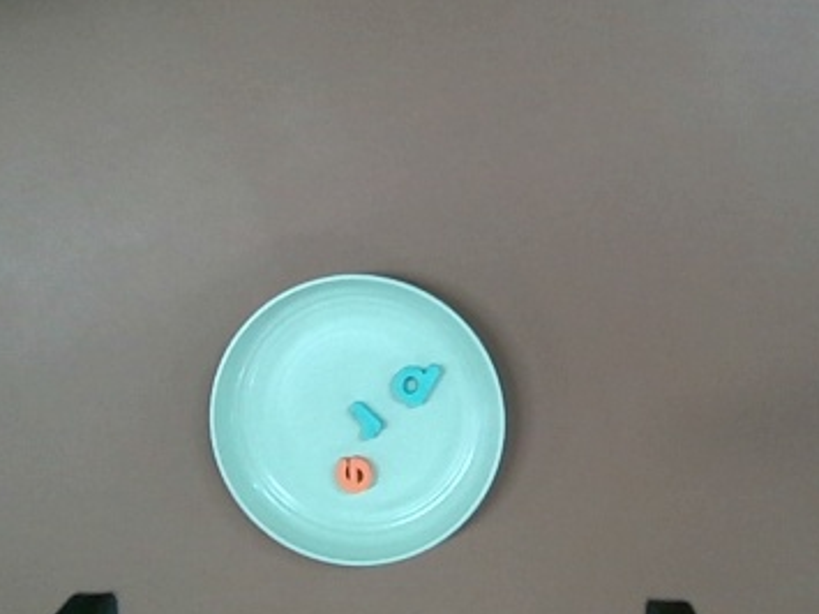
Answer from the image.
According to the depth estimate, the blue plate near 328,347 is 612 millimeters from the camera.
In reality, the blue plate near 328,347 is 198 millimeters wide.
